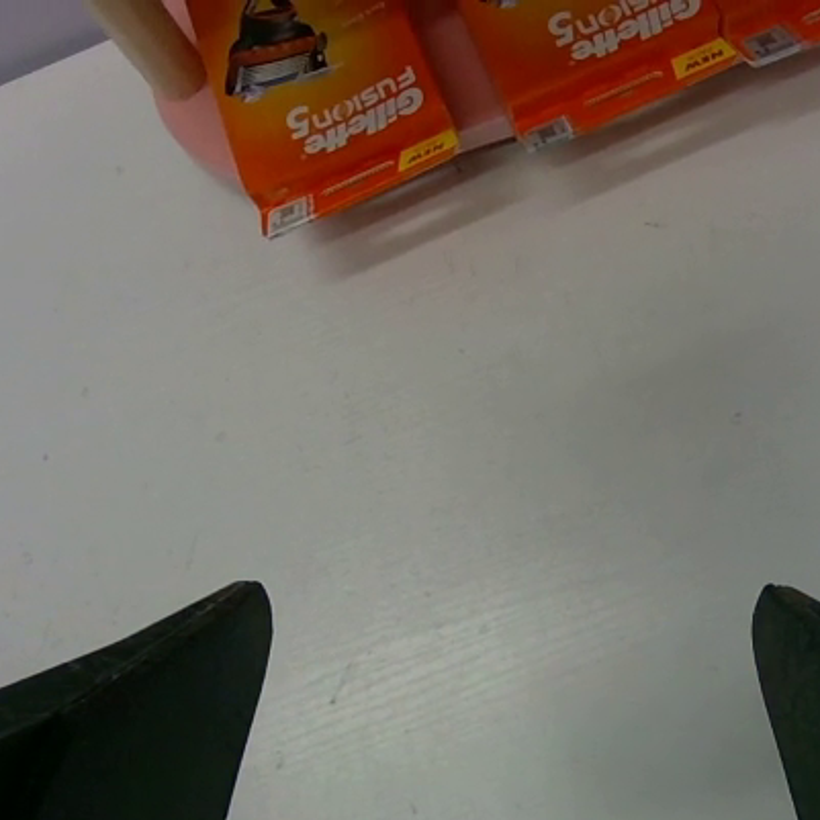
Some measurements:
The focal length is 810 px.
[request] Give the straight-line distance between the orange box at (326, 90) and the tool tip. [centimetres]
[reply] 31.7
